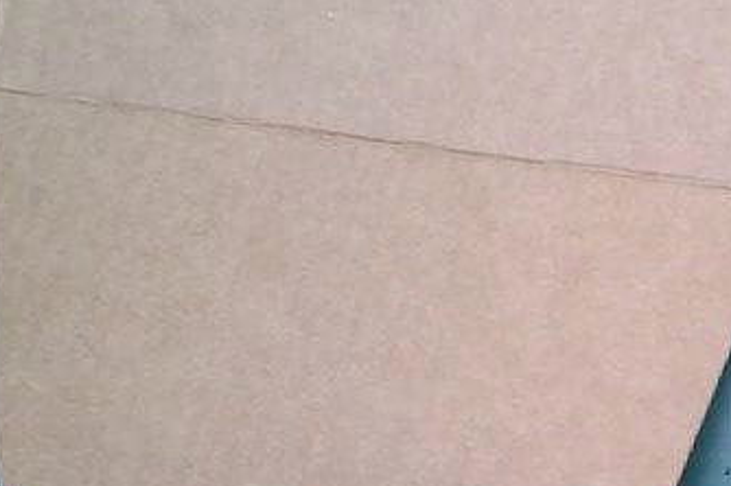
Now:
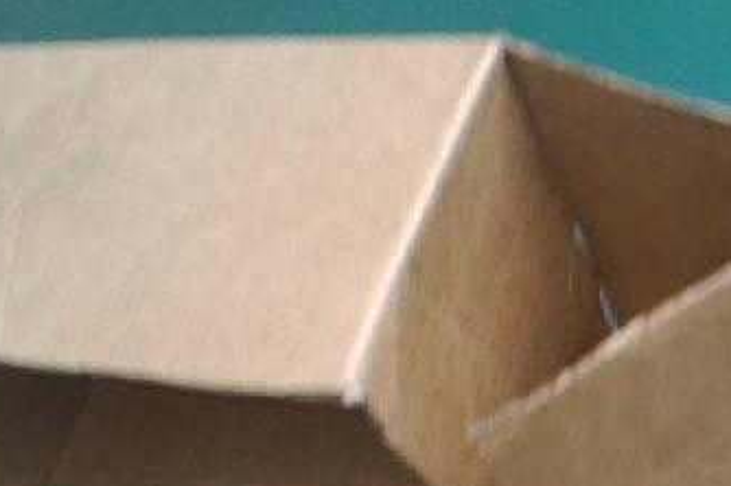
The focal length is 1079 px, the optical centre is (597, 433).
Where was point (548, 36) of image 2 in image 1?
out of view
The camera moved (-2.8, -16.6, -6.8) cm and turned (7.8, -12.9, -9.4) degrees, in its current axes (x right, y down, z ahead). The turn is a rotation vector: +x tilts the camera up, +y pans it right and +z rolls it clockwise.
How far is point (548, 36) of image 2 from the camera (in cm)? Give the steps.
In image 1: out of view, so can't triangulate
Depth by eye ≈ 49.4 cm
